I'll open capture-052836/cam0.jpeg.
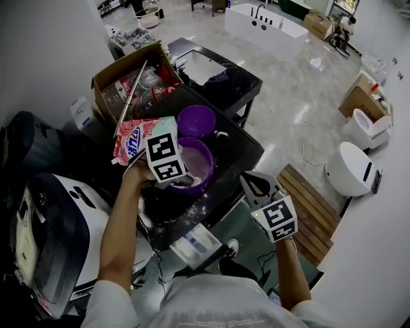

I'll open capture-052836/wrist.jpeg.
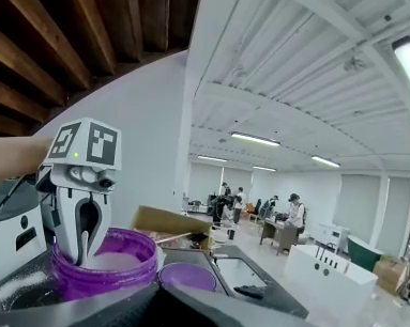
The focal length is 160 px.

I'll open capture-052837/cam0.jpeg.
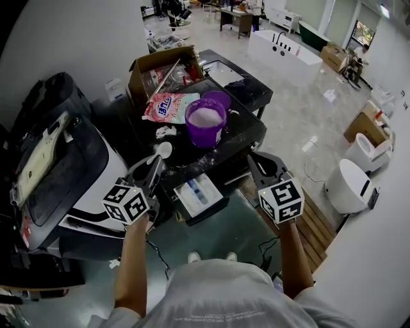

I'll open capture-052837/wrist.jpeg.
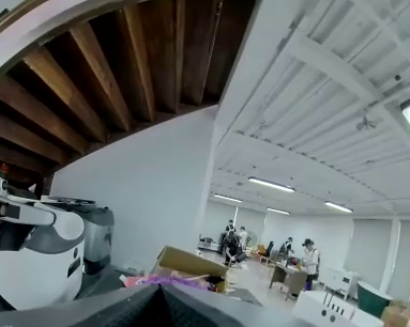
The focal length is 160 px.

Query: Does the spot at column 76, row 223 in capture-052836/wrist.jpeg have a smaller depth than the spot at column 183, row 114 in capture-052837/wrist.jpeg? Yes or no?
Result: Yes
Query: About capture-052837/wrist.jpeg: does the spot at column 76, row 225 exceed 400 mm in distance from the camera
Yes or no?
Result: No
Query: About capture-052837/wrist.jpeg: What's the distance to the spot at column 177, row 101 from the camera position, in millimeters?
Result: 1628
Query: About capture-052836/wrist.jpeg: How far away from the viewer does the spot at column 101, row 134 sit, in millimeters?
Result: 190
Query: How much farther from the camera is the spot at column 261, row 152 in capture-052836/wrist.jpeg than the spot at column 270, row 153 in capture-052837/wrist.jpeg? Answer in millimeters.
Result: 2280
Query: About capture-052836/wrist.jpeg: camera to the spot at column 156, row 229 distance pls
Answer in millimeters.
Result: 1023
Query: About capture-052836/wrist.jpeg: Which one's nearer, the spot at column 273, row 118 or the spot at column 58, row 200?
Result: spot at column 58, row 200
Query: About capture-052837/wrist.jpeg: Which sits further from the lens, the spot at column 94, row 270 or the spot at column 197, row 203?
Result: spot at column 197, row 203
